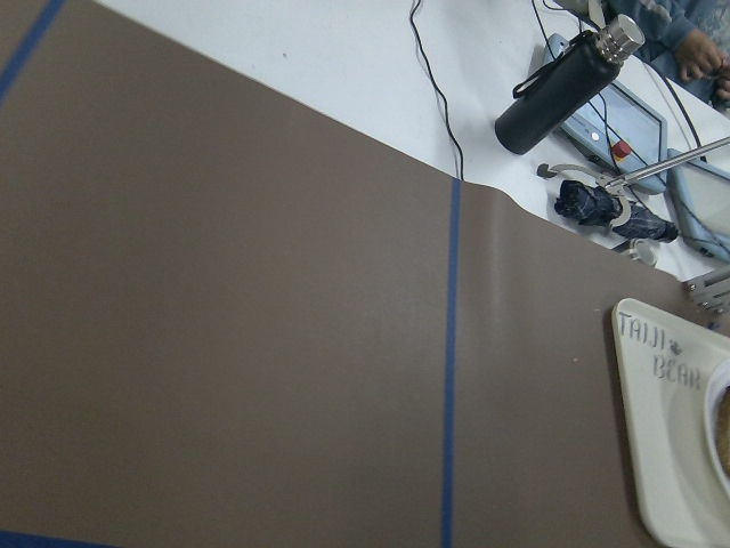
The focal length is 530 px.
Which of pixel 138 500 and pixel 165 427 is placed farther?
pixel 165 427

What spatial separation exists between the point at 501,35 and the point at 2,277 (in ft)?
2.790

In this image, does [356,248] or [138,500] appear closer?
[138,500]

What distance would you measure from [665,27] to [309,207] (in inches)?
53.07

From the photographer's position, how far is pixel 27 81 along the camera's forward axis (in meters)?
0.399

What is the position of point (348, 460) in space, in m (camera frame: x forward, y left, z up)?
(0.400, 0.013, -0.138)

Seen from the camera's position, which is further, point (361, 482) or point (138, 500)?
point (361, 482)

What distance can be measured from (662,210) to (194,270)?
33.38 inches

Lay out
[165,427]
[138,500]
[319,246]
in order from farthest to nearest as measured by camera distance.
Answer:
[319,246], [165,427], [138,500]

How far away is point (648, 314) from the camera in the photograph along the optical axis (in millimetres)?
635

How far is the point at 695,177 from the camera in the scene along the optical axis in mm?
1008

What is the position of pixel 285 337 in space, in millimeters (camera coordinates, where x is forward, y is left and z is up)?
(416, 63, -47)

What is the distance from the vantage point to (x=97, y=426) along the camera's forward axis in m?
0.334

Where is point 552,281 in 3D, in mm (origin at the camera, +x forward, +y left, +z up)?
(586, -207, -5)

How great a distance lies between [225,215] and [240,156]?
6.1 cm

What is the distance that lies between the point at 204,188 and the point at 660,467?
525mm

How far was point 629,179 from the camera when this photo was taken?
0.861 meters

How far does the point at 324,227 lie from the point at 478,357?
0.187m

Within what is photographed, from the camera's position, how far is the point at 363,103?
2.253 ft

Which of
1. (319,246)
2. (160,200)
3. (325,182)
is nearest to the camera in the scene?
(160,200)

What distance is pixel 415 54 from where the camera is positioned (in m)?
0.783

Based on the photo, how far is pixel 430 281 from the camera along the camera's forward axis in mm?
506

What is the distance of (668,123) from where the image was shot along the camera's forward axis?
107.6 centimetres
